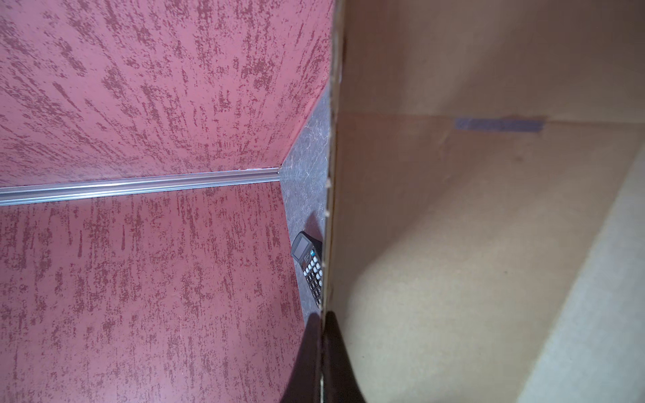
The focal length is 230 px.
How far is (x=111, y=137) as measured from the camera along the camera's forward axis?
44.0 centimetres

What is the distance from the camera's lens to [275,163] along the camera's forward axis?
2.507 feet

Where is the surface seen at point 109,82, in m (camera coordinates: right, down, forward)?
(-0.300, -0.151, 0.323)

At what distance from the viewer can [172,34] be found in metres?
0.28

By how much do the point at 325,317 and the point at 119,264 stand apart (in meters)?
0.74

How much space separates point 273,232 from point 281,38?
0.56 metres

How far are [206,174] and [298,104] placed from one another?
1.321 ft

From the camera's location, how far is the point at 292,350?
0.69 m

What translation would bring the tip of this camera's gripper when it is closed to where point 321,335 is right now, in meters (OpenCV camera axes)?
(0.002, -0.005, -0.016)

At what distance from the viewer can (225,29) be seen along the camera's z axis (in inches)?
11.41

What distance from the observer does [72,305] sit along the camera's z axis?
54.5 cm

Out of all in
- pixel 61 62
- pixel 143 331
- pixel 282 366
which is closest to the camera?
pixel 61 62

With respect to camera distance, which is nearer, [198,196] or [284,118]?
[284,118]

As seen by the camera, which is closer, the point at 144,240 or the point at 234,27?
the point at 234,27

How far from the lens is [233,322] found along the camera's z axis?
65.7 centimetres

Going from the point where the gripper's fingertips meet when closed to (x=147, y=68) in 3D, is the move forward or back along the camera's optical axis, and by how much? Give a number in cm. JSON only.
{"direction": "forward", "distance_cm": 22.0}

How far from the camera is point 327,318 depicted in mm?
87

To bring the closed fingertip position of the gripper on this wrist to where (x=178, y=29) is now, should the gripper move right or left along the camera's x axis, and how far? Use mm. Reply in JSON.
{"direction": "left", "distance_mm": 169}

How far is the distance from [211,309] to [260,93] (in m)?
0.57

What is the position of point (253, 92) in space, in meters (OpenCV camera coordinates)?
(-0.119, -0.176, 0.412)

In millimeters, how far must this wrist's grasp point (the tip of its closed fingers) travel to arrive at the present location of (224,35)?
341

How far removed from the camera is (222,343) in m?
0.63

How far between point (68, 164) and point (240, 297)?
50.6 cm

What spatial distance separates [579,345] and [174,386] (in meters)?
0.78

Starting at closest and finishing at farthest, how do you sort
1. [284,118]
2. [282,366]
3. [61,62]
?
[61,62] < [284,118] < [282,366]

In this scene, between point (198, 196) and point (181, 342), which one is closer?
point (181, 342)

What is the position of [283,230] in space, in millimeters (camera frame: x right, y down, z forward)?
(-120, 112, 779)
